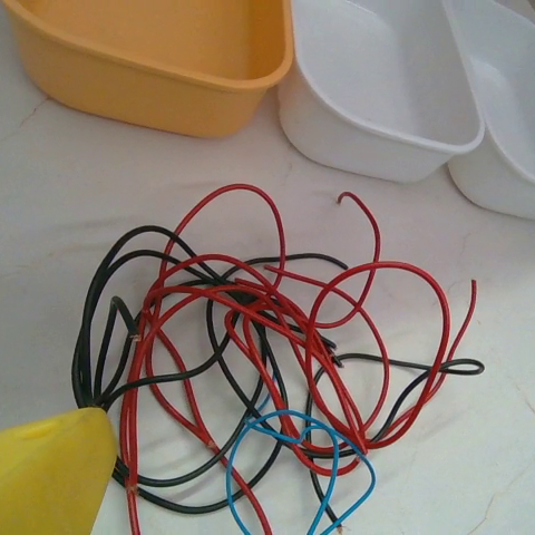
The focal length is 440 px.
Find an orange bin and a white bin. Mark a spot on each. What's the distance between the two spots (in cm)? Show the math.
Orange bin: pixel (135, 66), depth ≈ 22.4 cm
White bin: pixel (377, 103), depth ≈ 40.1 cm
Difference in the image plane ≈ 15.3 cm
Depth difference = 40.1 − 22.4 = 17.7 cm
Distance = √(difference in the image plane² + depth difference²) = √(15.3² + 17.7²) = 23.4 cm
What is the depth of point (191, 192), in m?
0.279
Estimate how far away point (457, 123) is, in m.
0.367
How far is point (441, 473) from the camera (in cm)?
27.4
